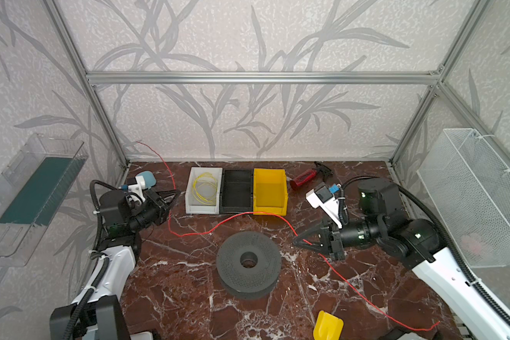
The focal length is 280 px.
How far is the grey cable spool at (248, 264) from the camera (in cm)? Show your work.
Physical span ≈ 21.0 cm
Edges: (224, 240), (273, 288)
Span in pixels = √((273 − 224)² + (288 − 240)²) = 69 px
Depth = focal length × physical span / span in pixels = 280 × 21.0 / 69 = 85.2 cm
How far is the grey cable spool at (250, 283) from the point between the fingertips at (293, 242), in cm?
27.5
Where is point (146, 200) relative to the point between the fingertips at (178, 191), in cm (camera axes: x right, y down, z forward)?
-6.6, 2.2, -7.6
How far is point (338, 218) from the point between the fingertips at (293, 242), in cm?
11.4
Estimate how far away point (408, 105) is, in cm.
107.9
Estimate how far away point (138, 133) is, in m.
1.172
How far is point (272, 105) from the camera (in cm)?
107.9
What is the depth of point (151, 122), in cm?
113.0
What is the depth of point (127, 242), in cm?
62.6
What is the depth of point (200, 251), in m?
0.965
